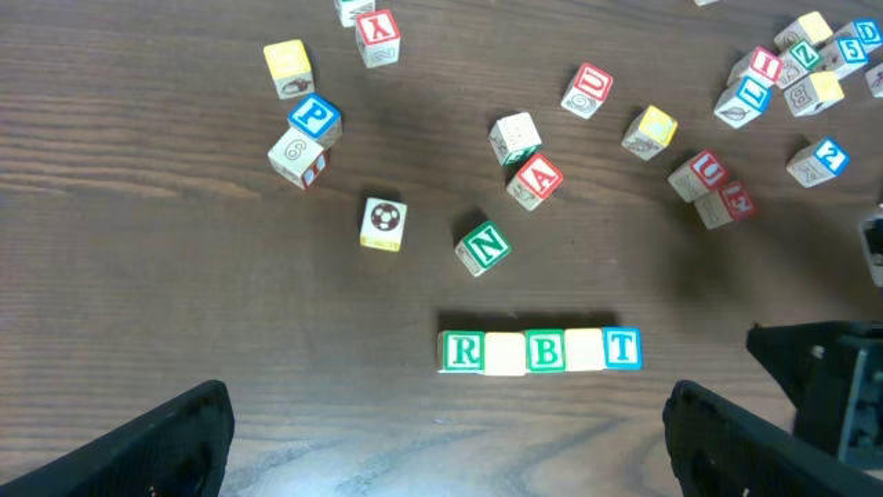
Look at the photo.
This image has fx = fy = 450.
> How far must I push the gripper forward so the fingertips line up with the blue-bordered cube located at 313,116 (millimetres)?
I'd say 278 millimetres.
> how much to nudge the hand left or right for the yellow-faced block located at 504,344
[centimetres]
Best guess: 4.4 centimetres to the right.
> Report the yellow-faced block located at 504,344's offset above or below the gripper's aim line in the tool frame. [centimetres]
It's 13.1 centimetres down.
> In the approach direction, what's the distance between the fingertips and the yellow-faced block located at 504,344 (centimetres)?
18.8 centimetres forward.
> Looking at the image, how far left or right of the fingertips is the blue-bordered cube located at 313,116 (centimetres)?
Maybe 9.9 centimetres to the left.
